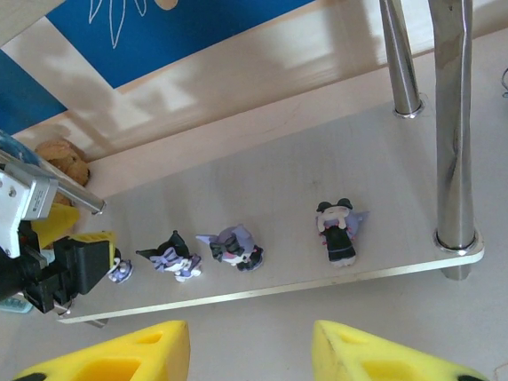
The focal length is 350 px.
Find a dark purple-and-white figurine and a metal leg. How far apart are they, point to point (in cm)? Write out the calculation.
Dark purple-and-white figurine: pixel (234, 248), depth ~ 31.8 cm
Metal leg: pixel (408, 106), depth ~ 35.8 cm
Difference across the image ~ 22.9 cm
Depth difference = 35.8 - 31.8 = 4.0 cm
Total distance = sqrt(difference across the image**2 + depth difference**2) = sqrt(22.9**2 + 4.0**2) = 23.2 cm
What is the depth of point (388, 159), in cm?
35.0
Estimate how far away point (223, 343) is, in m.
0.401
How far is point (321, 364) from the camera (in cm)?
8.4
